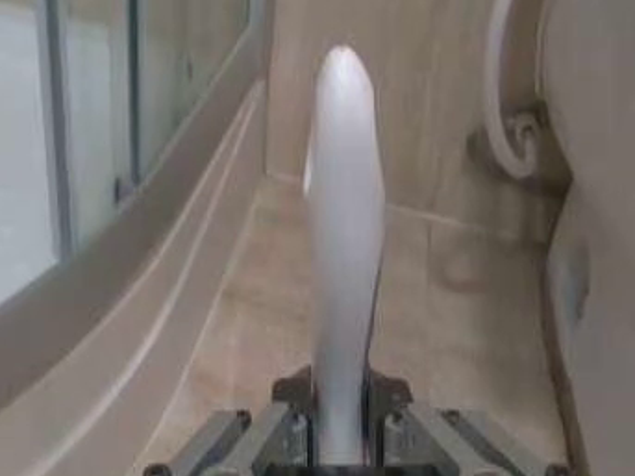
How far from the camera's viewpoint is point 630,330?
0.592m

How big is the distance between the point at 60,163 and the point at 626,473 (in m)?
0.538

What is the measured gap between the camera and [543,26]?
2.222ft

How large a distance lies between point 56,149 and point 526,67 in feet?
1.977

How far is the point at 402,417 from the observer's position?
16.7 centimetres

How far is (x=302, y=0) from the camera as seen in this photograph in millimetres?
802

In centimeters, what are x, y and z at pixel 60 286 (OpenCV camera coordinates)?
(-19.2, 2.6, 44.9)

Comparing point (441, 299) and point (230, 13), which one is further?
point (441, 299)

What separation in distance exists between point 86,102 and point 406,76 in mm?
506

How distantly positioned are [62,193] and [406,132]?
0.550 metres

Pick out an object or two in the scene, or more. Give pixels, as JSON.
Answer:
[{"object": "toilet brush", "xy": [343, 241]}]

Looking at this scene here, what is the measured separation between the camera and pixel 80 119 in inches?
17.17

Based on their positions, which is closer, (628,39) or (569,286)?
(628,39)

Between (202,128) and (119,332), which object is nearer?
(119,332)

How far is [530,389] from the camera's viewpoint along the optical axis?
0.735 metres

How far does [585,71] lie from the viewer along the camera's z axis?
22.35 inches

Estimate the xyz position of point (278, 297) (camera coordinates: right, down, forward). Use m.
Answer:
(-0.051, 0.056, 0.782)

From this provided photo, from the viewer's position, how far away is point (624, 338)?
60.2 centimetres
